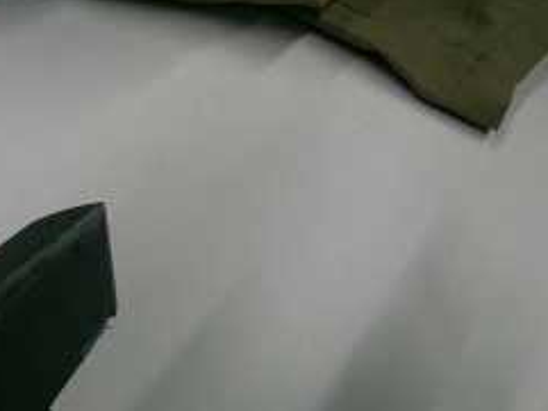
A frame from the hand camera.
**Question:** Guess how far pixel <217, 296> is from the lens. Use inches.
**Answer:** It's 5.3 in away.

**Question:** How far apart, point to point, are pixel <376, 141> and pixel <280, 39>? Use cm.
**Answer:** About 6.0 cm, straight-line.

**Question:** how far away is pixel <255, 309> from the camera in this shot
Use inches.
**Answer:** Depth: 5.3 in.

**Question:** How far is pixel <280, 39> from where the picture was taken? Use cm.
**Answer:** Estimated at 19.8 cm.

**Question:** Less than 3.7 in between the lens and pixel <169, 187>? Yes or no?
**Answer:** no

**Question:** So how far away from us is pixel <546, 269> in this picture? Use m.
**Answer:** It's roughly 0.155 m from the lens.

